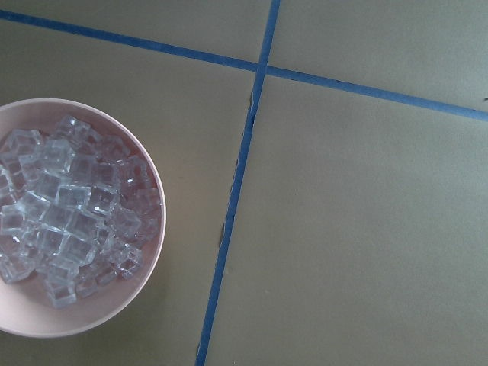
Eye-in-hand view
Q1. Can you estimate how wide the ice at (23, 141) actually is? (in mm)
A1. 23 mm

